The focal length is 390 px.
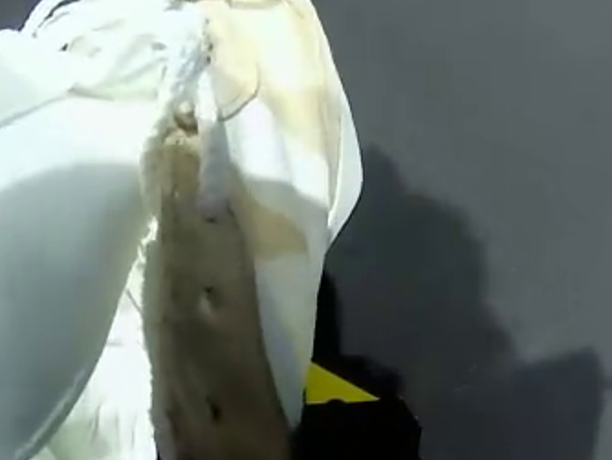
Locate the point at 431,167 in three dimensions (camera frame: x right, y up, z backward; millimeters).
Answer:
(77, 37, -225)

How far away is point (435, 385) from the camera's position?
0.211 meters

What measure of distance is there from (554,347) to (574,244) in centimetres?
7.0

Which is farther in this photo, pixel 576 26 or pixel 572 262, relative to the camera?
pixel 576 26

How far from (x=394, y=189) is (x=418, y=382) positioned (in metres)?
0.115

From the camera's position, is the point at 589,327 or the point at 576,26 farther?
the point at 576,26

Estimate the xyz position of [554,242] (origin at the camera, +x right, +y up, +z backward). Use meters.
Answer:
(0.166, -0.009, -0.221)

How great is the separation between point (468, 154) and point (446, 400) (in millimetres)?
152

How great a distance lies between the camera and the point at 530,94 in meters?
0.232

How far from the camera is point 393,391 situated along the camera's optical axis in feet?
0.689

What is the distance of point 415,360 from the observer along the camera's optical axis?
0.213 metres

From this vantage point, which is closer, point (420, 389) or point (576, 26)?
point (420, 389)

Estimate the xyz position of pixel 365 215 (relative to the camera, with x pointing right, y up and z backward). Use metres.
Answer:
(0.034, 0.008, -0.222)

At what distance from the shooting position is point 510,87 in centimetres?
23.2

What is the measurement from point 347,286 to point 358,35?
0.163 m

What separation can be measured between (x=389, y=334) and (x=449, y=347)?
3.9cm

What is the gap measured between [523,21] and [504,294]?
210 millimetres

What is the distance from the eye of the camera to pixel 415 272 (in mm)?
218

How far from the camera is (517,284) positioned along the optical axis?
0.714 feet

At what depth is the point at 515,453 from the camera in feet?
0.671

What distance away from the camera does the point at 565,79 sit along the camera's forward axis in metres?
0.234
